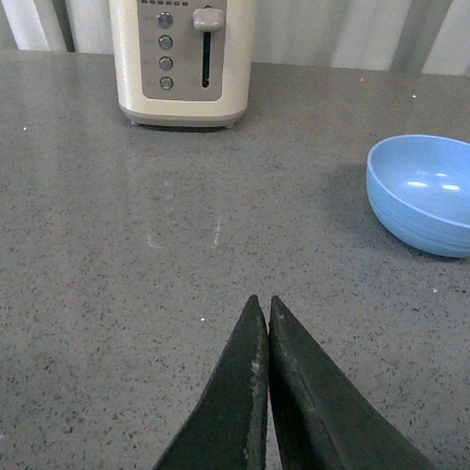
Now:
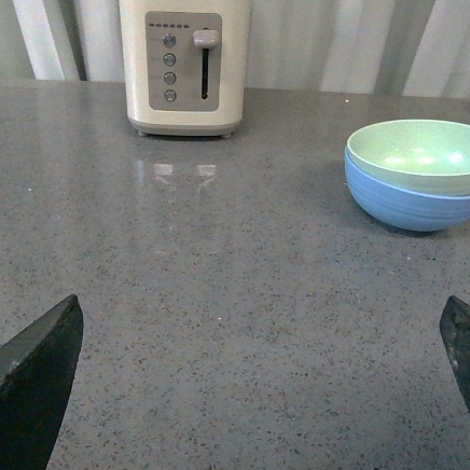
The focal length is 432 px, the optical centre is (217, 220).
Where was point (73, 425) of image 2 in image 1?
out of view
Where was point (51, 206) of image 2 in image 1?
[32, 219]
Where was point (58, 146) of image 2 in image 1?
[41, 137]
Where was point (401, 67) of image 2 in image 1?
[422, 41]
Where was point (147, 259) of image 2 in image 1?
[140, 291]
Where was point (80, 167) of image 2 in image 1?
[65, 166]
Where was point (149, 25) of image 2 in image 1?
[141, 1]
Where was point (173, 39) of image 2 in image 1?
[169, 18]
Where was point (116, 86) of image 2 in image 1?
[107, 60]
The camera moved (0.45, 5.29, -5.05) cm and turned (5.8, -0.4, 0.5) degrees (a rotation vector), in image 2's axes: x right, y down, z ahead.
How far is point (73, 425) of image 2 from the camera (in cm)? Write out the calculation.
Same point in image 1: out of view, so can't triangulate
Estimated depth: about 23.7 cm
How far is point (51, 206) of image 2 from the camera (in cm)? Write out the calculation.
Same point in image 1: (32, 219)
Lens distortion: small
With the camera's turn undone = (32, 219) rotated by (-5.8, 0.4, -0.5) degrees = (35, 264)
Parallax in y = 264 - 206 = 58 px
Pixels from centre = 264 - 220 = 44 px
Depth = (focal length * move down - pixels from centre * move ahead) / parallax = (432 * 5.29 - 44 * (-5.05)) / 58 = (2285.28 - (-222.2)) / 58 = 2507.48 / 58 = 43.2 cm
